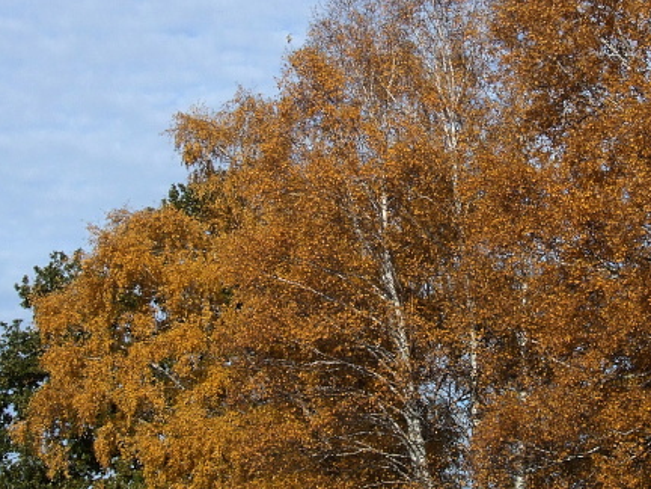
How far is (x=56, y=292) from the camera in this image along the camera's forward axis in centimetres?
2894

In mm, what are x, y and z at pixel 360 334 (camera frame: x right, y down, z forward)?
(600, 1491, 20210)

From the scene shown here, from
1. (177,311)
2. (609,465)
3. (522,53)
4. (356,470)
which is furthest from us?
(177,311)

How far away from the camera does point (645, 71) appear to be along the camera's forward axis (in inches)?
673

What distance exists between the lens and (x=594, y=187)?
15497 millimetres

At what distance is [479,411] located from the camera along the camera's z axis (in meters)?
18.8

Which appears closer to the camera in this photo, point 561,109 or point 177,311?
point 561,109

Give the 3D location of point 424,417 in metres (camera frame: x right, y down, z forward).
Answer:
(1.70, 2.95, 20.74)

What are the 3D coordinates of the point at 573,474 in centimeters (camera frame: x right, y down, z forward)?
(346, 320, 1676)

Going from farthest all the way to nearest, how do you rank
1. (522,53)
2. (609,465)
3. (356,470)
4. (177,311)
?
1. (177,311)
2. (356,470)
3. (522,53)
4. (609,465)

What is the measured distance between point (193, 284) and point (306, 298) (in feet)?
22.7

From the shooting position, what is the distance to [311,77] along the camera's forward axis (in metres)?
21.5

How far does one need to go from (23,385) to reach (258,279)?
12.5 meters

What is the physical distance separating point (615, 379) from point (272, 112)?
9300mm

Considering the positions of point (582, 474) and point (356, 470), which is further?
point (356, 470)

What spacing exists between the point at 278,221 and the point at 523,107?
4.58m

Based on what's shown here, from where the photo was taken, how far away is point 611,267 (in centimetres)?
1580

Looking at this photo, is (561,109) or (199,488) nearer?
(561,109)

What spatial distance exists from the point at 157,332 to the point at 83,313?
1702 millimetres

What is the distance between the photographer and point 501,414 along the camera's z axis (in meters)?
16.4

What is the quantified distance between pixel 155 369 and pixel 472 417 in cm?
934

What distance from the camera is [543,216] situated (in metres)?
16.0

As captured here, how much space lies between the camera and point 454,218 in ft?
68.2
